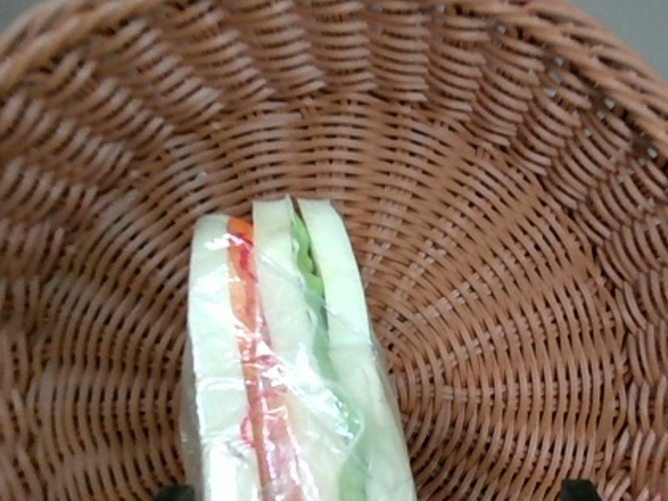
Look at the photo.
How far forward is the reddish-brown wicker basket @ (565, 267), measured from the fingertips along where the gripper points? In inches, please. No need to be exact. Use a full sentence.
Along the tool axis, the reddish-brown wicker basket @ (565, 267) sits beyond the tool tip by 3 in.
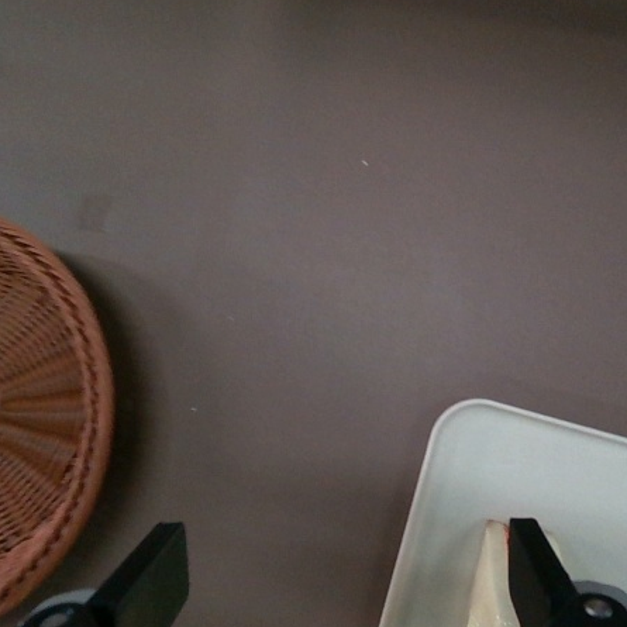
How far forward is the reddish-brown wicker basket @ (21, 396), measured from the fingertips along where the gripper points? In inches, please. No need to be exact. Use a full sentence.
Along the tool axis, the reddish-brown wicker basket @ (21, 396) sits beyond the tool tip by 9 in.
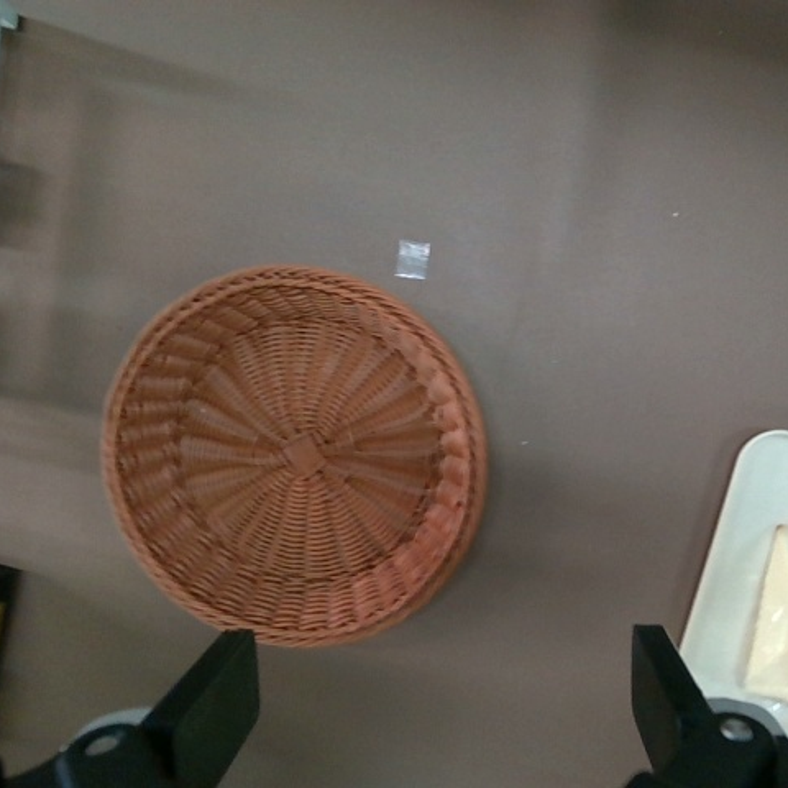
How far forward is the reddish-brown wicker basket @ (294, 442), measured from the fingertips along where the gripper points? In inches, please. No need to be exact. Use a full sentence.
Along the tool axis, the reddish-brown wicker basket @ (294, 442) sits beyond the tool tip by 14 in.
